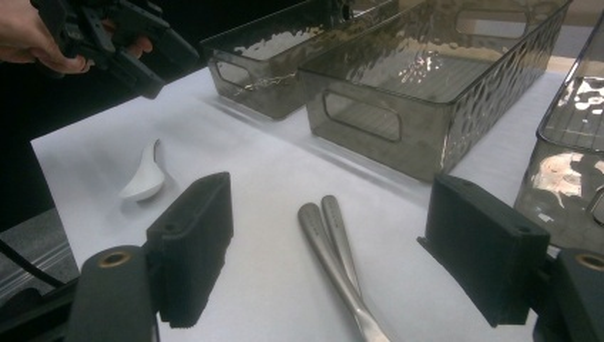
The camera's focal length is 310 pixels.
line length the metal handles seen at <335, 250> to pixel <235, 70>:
26 centimetres
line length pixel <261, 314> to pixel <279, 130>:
22 centimetres
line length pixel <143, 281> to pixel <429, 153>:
22 centimetres
